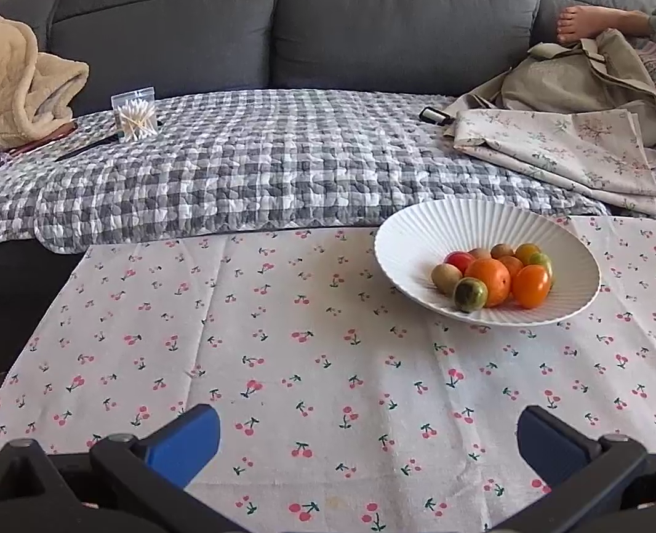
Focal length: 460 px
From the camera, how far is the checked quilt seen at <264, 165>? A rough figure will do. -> around 54 cm
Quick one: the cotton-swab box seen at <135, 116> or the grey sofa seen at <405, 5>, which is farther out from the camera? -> the grey sofa
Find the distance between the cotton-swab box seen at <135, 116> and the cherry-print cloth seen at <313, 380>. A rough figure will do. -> around 54 cm
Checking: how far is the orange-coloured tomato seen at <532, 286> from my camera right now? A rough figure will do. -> around 36 cm
